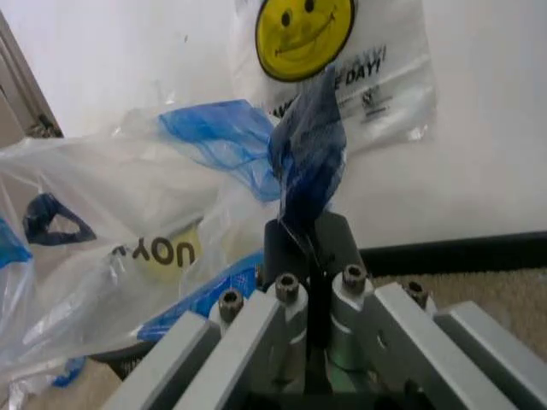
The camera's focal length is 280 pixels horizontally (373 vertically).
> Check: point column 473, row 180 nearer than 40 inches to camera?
yes
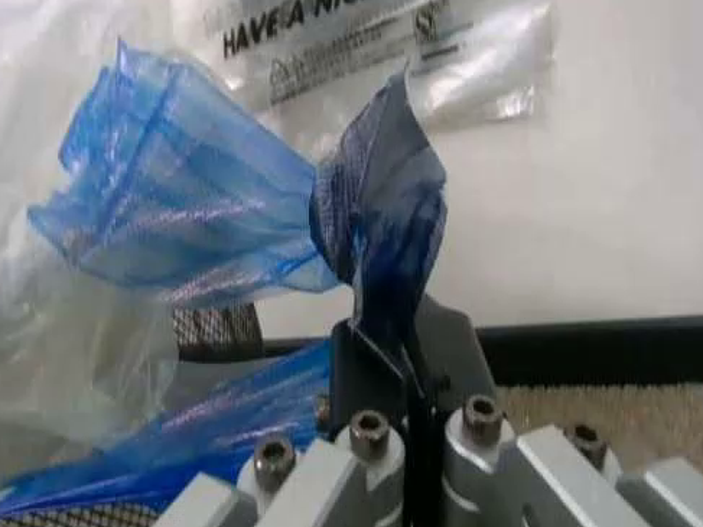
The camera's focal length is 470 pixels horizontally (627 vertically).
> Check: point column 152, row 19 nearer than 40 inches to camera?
yes
